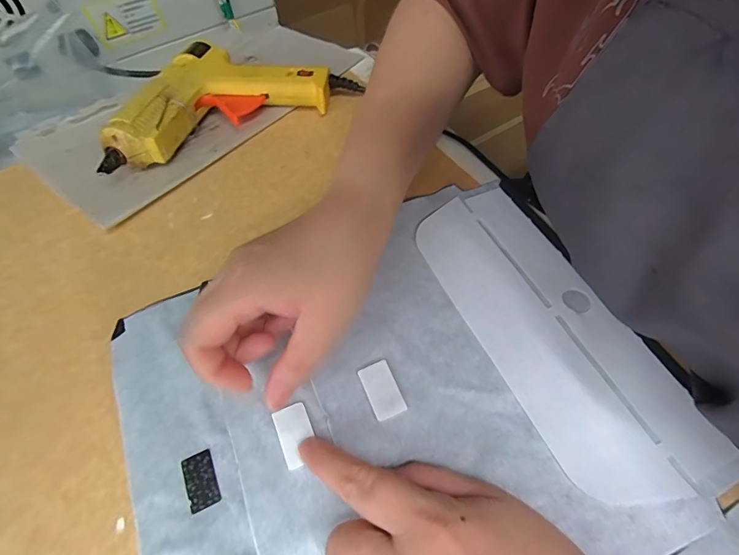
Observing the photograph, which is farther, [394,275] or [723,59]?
[394,275]

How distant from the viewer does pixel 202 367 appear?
0.205 metres

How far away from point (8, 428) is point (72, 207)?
7.00 inches

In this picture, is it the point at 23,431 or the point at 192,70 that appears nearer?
the point at 23,431

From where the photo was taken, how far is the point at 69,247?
1.053ft

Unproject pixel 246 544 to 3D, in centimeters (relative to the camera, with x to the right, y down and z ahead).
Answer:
(-6.3, 13.6, 20.8)

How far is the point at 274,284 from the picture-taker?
204 millimetres

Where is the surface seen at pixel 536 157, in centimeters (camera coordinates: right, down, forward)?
(10.3, -7.4, 25.3)

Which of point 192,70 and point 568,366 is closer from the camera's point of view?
point 568,366

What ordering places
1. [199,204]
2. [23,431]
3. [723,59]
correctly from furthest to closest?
1. [199,204]
2. [23,431]
3. [723,59]

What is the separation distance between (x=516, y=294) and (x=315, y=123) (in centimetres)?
24.5

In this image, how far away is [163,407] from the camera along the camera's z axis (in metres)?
0.247

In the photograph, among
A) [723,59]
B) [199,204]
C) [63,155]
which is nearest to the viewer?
[723,59]

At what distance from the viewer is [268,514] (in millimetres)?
213

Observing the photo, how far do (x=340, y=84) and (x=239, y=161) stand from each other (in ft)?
0.410

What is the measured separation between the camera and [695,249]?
0.177m

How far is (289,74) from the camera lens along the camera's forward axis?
383mm

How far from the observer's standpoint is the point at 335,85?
1.297 feet

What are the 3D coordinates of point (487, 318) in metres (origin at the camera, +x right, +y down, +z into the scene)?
(0.076, 0.026, 0.263)

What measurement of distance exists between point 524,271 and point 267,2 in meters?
0.556

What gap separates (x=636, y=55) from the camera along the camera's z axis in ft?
0.613

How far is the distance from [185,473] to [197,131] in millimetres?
295

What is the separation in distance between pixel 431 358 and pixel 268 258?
116mm
